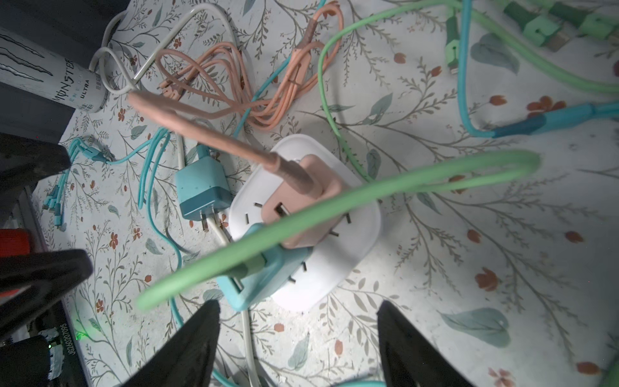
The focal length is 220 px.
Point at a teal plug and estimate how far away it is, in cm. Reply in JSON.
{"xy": [203, 190], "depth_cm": 19.2}
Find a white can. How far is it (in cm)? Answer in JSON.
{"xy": [63, 77], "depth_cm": 28.3}
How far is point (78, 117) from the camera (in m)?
0.356
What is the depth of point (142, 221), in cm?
26.1
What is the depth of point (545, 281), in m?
0.120
